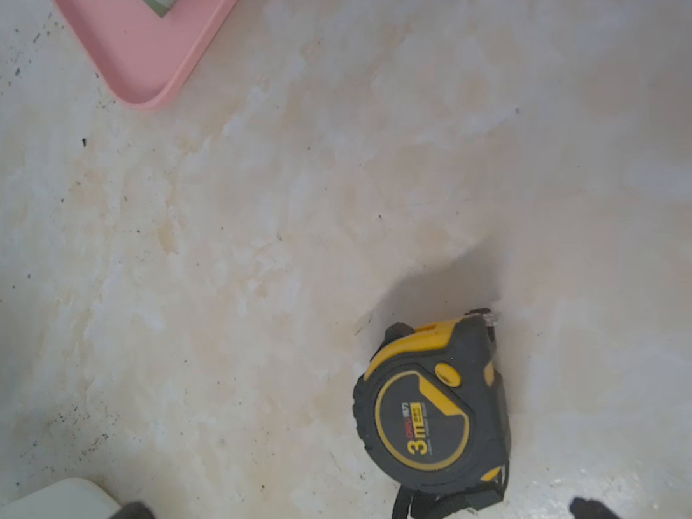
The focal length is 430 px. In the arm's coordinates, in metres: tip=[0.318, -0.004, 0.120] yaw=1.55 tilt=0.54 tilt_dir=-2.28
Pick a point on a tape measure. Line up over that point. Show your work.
Tape measure: pixel (431, 415)
Spot straight below the gripper: (451, 384)
Gap right in the image ≈ -0.007 m
Gap up in the image ≈ -0.013 m
Image right, in the arm's axes = (cos(yaw), sin(yaw)) = (cos(1.55), sin(1.55)) = (0.021, 1.000)
Image up, in the arm's axes = (-sin(yaw), cos(yaw)) = (-1.000, 0.021)
Move = gap right × image right + gap up × image up = -0.007 × (0.021, 1.000) + (-0.013) × (-1.000, 0.021) = (0.013, -0.007) m
Target = tip + move = (0.318, -0.004) + (0.013, -0.007) = (0.331, -0.011) m
Distance to move = √(0.013² + (-0.007)²) = 0.015 m
Lined up before the move (within 0.02 m)? 0.015 < 0.02, so yes
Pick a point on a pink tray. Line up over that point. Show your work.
Pink tray: pixel (146, 49)
Spot straight below the gripper: (451, 384)
Gap right in the image ≈ -0.184 m
Gap up in the image ≈ 0.144 m
Image right, in the arm's axes = (cos(yaw), sin(yaw)) = (cos(1.55), sin(1.55)) = (0.021, 1.000)
Image up, in the arm's axes = (-sin(yaw), cos(yaw)) = (-1.000, 0.021)
Move = gap right × image right + gap up × image up = -0.184 × (0.021, 1.000) + 0.144 × (-1.000, 0.021) = (-0.148, -0.181) m
Target = tip + move = (0.318, -0.004) + (-0.148, -0.181) = (0.170, -0.185) m
Distance to move = √((-0.148)² + (-0.181)²) = 0.234 m
Lined up before the move (within 0.02 m)? 0.234 ≥ 0.02, so no
